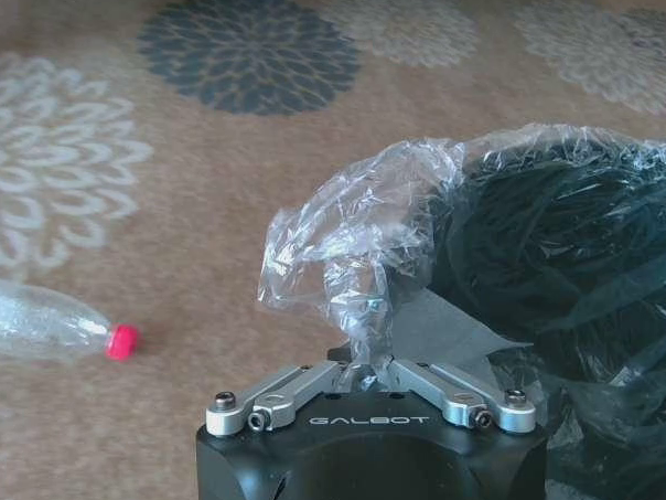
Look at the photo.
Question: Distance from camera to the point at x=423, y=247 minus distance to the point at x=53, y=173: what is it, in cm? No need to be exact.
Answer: about -37 cm

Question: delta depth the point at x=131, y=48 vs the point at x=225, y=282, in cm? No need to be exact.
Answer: about 21 cm

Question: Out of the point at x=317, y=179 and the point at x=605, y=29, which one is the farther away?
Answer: the point at x=605, y=29

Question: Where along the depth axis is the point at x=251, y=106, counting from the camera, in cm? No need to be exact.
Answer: about 67 cm

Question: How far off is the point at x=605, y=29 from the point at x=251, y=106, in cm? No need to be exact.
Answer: about 94 cm

